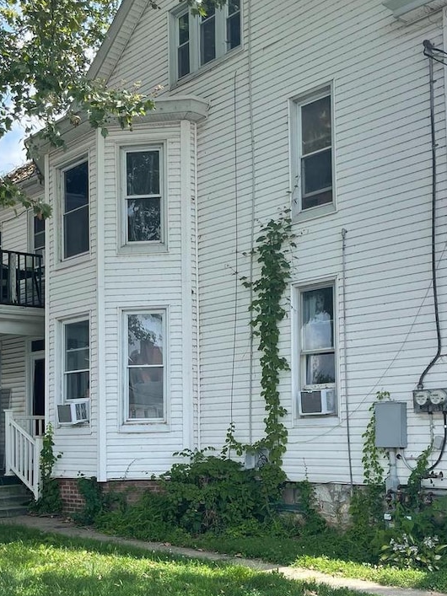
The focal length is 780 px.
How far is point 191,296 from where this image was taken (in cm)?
1317

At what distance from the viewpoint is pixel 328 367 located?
11.3 m

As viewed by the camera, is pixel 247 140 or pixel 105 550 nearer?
pixel 105 550

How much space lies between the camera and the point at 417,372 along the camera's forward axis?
9908mm

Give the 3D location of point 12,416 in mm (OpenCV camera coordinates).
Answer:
(-3955, 2212, 14338)

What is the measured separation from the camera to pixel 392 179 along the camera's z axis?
10.7 meters

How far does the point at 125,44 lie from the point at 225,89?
3859 mm

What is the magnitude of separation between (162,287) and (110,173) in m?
2.17

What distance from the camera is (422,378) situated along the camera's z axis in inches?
387

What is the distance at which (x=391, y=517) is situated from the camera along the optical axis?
9454 millimetres

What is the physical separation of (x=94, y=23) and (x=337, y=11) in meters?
4.86

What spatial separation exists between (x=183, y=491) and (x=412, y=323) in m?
4.19

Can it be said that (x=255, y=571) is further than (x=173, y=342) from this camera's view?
No

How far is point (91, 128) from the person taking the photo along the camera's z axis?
1366 centimetres

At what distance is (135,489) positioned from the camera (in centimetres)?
1258

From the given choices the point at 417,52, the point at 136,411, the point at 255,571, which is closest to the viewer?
the point at 255,571

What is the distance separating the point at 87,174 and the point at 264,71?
145 inches

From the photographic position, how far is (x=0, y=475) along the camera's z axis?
14.8 metres

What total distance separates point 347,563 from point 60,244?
838 centimetres

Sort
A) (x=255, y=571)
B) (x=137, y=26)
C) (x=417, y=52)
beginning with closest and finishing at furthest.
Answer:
1. (x=255, y=571)
2. (x=417, y=52)
3. (x=137, y=26)

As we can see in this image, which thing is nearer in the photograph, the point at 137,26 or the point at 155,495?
the point at 155,495

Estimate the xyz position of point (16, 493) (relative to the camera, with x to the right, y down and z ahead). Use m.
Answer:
(-3.84, 3.62, 14.05)

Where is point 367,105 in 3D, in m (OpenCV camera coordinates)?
(1.98, -2.62, 11.23)
